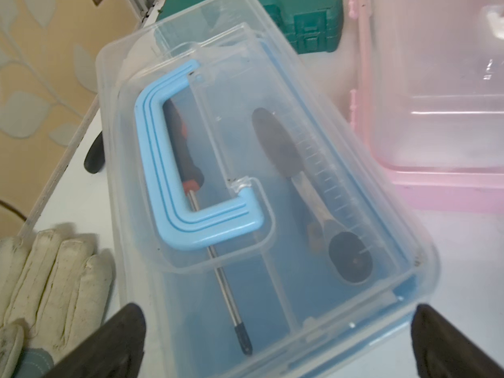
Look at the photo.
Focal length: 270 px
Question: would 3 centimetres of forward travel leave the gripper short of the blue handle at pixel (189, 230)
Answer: yes

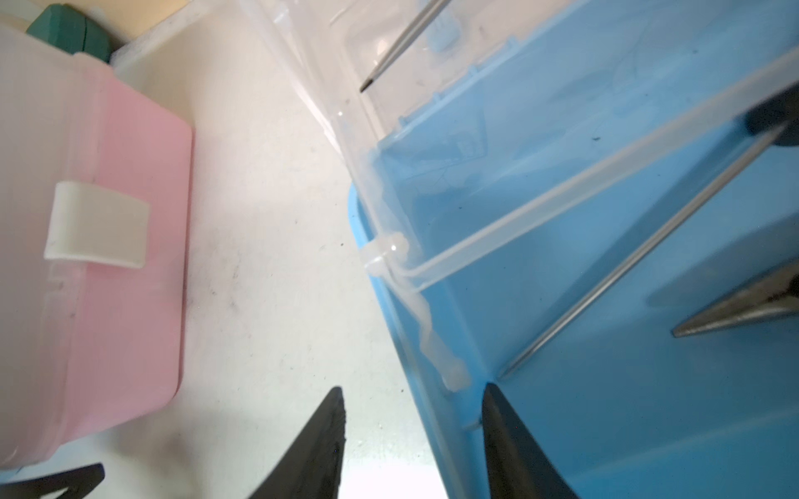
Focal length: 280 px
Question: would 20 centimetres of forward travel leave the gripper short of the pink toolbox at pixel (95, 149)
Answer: no

